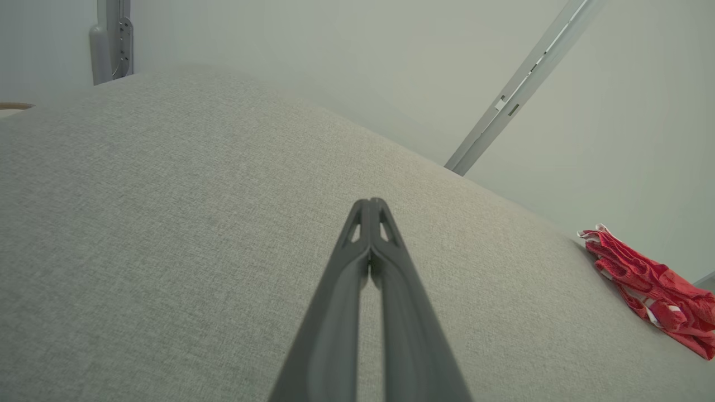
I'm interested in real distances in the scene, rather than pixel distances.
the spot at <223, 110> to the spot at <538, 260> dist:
46.7 centimeters
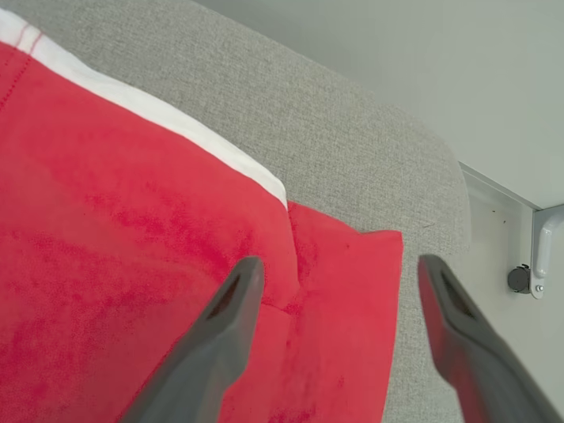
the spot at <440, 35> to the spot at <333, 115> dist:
29.4 centimeters
